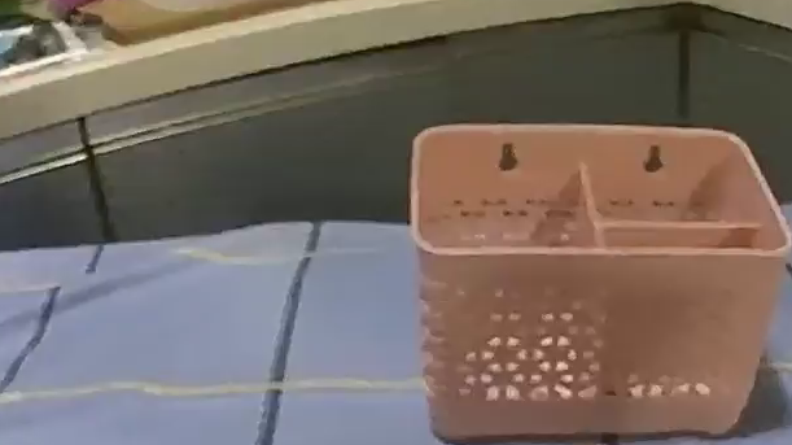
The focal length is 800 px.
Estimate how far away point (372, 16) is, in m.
0.754
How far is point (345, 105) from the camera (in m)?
0.778
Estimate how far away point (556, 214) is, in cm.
40.2
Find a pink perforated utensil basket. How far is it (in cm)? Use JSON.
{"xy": [599, 271], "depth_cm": 31.8}
